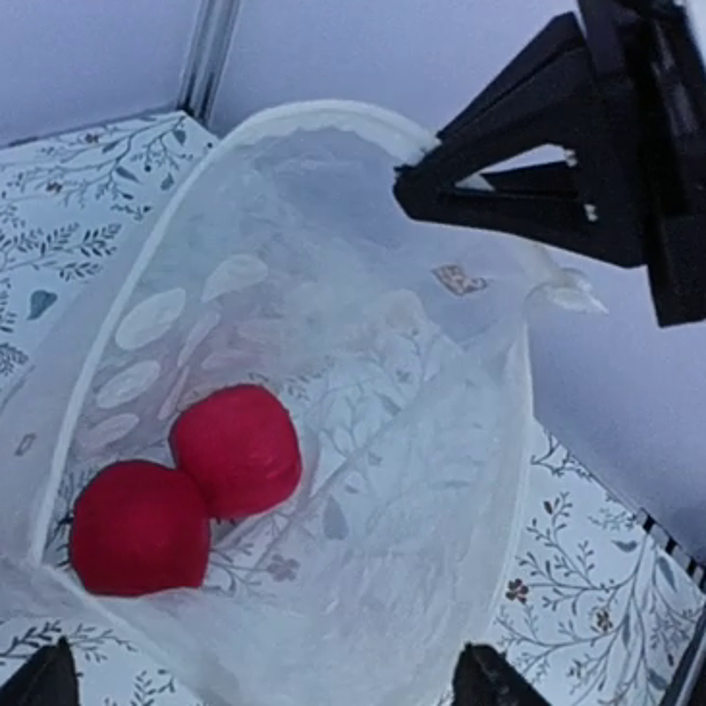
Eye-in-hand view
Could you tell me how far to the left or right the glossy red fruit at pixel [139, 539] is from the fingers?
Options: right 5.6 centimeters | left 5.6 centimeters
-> left 5.6 centimeters
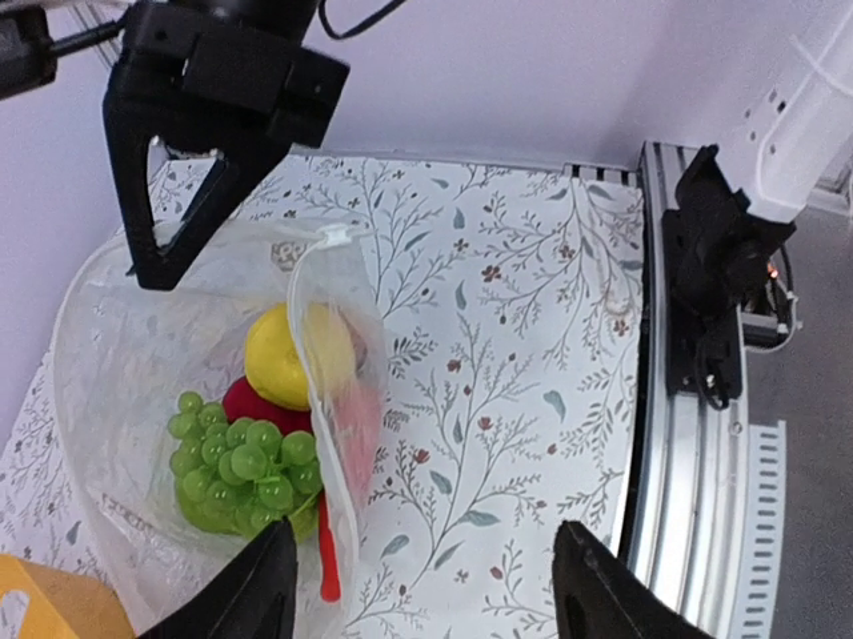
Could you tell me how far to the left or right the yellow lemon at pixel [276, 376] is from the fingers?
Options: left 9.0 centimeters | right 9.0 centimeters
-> left 9.0 centimeters
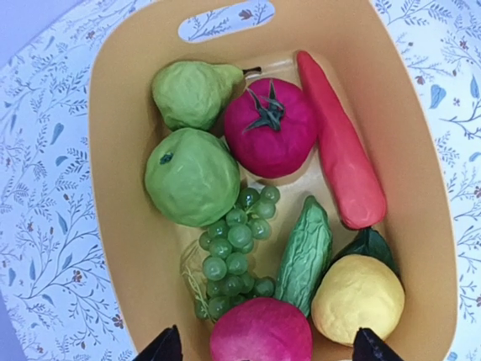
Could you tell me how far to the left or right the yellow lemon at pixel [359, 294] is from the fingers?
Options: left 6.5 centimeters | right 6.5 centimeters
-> right 6.5 centimeters
